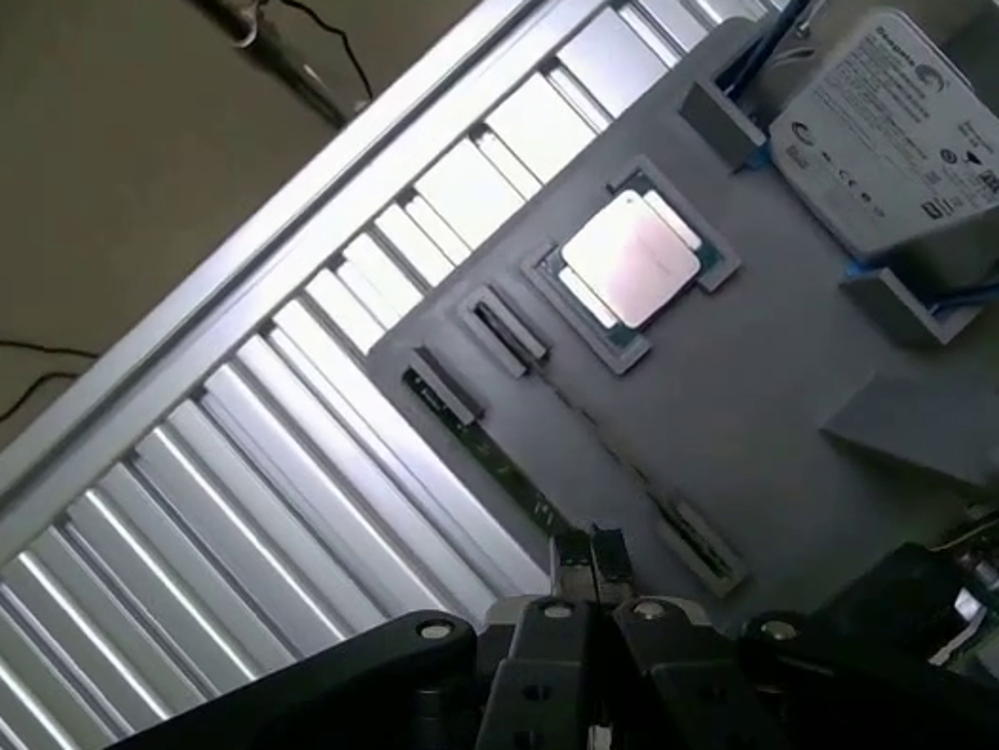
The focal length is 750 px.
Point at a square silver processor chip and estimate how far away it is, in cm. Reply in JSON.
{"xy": [633, 261], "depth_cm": 28.1}
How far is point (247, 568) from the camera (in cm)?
30.9
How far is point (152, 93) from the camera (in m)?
1.184
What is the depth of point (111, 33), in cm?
119.3
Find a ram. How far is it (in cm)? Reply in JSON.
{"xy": [483, 441], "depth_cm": 28.9}
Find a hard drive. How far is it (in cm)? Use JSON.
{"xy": [908, 120], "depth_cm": 19.9}
